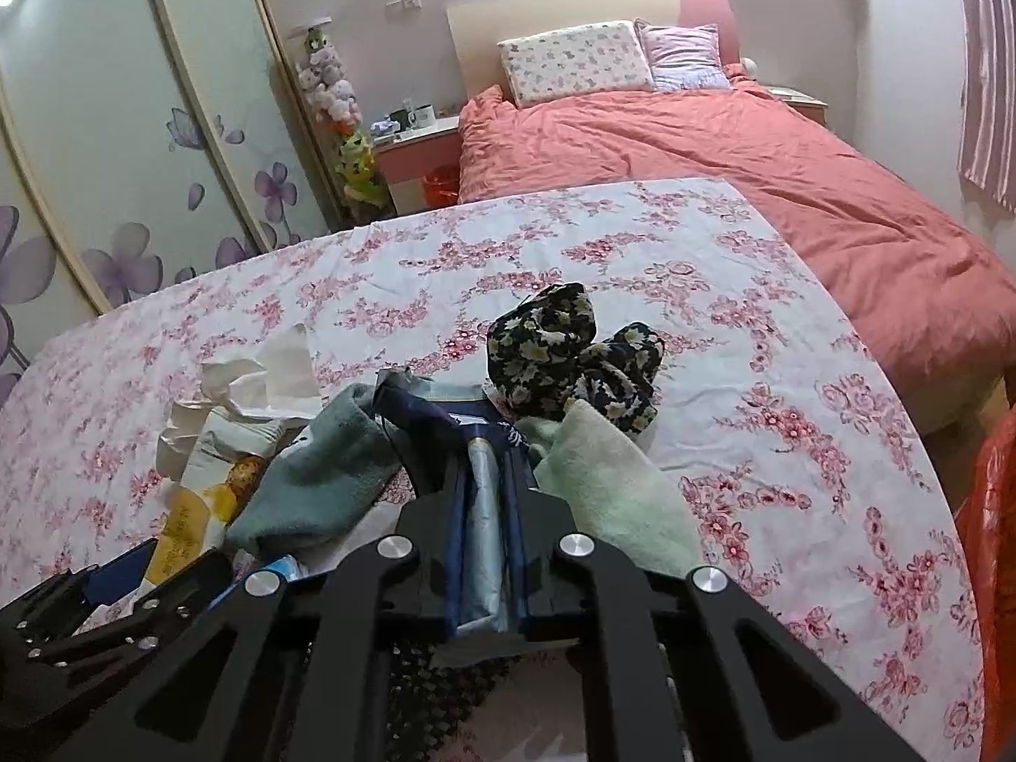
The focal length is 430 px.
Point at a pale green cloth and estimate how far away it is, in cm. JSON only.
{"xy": [614, 483], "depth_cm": 12.6}
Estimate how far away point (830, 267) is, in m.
0.569
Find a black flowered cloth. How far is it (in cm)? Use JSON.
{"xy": [572, 350], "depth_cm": 16.4}
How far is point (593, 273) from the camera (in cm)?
26.6
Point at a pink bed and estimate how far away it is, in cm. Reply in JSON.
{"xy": [767, 182], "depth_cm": 85.4}
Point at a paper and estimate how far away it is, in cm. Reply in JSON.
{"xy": [257, 385], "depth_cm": 20.7}
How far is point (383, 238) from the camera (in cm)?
36.8
